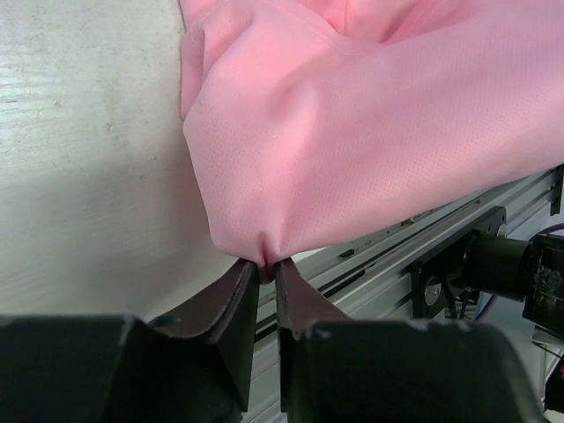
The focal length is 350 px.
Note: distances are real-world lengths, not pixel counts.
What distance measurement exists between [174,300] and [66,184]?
80mm

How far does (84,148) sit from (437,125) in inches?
5.98

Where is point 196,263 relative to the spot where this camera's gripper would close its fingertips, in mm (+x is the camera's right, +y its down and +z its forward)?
(-42, 9, 45)

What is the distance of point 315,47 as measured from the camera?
0.590 feet

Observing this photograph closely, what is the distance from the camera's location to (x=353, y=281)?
0.937ft

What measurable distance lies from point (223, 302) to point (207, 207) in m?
0.065

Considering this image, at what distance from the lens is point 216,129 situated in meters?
0.141

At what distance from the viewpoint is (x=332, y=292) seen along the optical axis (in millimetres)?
272

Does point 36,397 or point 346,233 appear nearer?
point 36,397

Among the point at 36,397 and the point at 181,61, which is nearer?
the point at 36,397

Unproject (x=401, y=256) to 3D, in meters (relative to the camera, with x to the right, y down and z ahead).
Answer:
(0.113, 0.038, 0.322)

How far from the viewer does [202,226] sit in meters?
0.193

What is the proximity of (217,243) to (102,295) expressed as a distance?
0.069 m

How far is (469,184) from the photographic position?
14.5 centimetres

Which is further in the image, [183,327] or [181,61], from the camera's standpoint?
[181,61]

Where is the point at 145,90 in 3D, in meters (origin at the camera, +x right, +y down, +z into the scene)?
(-0.064, -0.060, 0.165)

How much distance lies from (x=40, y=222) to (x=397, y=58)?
0.576 ft

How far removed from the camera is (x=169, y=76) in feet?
0.562

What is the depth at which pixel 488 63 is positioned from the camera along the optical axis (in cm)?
14.5

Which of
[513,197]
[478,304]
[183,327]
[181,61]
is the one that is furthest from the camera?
[513,197]

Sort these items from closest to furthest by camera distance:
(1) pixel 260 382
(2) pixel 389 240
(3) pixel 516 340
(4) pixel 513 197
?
(1) pixel 260 382
(2) pixel 389 240
(4) pixel 513 197
(3) pixel 516 340

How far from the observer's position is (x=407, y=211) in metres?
0.147

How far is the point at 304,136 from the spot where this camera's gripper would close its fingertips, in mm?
54

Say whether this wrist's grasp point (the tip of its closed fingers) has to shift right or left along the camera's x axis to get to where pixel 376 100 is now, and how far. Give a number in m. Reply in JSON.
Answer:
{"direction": "right", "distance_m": 0.048}

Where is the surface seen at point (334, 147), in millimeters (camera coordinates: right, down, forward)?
(23, -29, 150)

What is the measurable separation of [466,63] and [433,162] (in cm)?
5.0

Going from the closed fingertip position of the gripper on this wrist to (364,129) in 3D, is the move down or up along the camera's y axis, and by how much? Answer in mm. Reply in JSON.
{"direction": "up", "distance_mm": 54}
